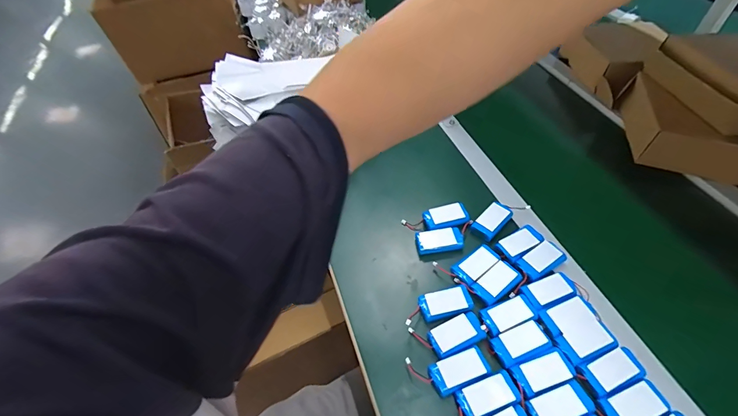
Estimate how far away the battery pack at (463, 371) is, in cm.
43.5
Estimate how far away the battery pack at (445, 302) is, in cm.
49.3
